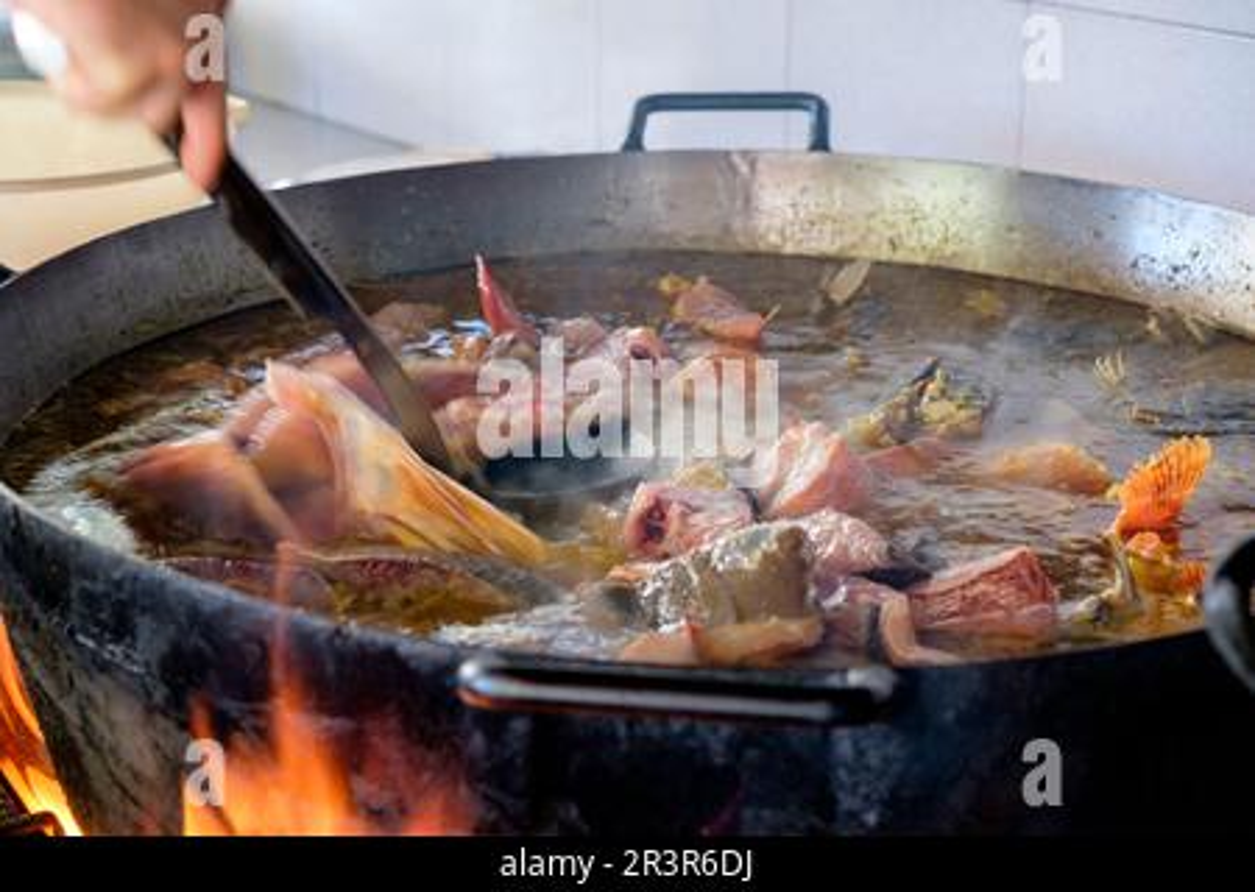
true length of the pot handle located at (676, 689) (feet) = 0.5
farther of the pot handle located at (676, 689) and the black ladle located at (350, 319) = black ladle
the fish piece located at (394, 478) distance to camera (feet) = 4.2
